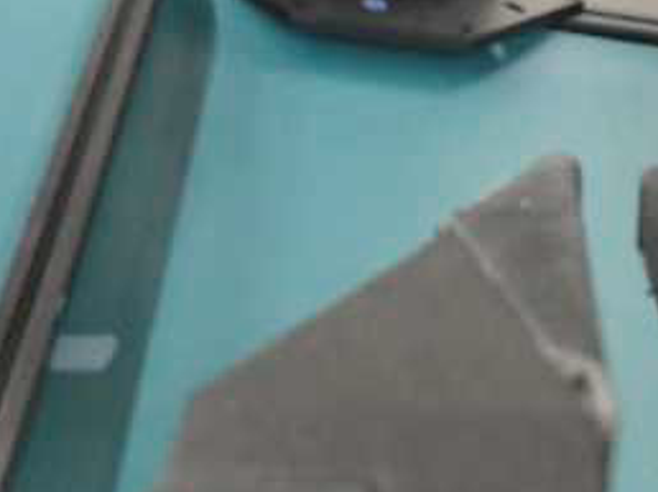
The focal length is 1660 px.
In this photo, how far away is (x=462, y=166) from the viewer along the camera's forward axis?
71.5cm

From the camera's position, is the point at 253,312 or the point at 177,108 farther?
the point at 177,108

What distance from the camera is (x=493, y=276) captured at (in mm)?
105

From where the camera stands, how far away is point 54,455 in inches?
21.18

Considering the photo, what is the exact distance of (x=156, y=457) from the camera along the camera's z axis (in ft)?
1.780

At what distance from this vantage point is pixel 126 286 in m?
0.614

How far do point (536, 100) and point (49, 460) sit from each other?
33.0cm

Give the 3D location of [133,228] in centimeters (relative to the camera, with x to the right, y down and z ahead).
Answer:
(-7.5, -0.7, 64.5)

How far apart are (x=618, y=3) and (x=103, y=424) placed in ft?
1.425

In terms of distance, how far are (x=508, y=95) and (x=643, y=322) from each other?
0.564 feet

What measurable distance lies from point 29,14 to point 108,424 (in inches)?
11.10

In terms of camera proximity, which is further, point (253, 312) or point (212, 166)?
point (212, 166)

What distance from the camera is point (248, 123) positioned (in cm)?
71.9

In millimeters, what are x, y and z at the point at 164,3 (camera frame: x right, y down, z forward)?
(-79, -116, 796)

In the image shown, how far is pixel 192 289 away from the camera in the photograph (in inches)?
24.31

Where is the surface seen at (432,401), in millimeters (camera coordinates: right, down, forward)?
(5, 8, 85)

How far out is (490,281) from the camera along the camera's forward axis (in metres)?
0.104

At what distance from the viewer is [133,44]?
715mm

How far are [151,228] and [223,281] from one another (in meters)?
0.041

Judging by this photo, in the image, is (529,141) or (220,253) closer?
(220,253)

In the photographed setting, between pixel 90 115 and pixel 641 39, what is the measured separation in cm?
31.7
